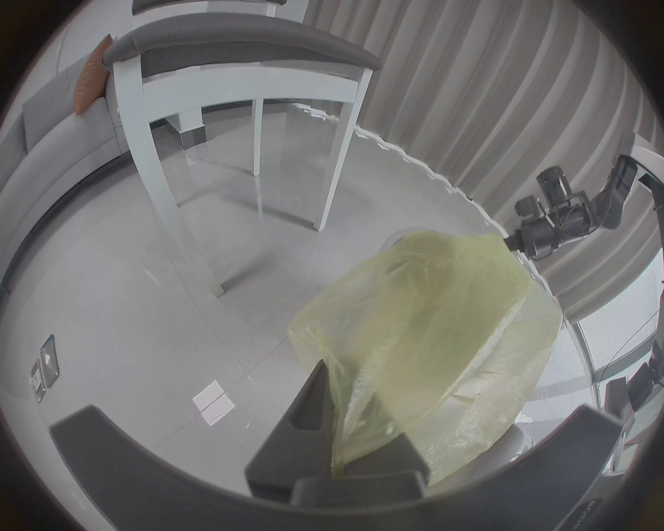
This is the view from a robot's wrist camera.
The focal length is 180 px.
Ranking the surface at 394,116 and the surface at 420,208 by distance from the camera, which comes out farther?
The surface at 394,116.
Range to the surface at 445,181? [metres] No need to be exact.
1.13 metres.
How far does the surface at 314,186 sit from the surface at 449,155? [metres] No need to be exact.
1.04 metres.
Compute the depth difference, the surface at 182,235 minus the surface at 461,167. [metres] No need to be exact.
-0.79 metres.
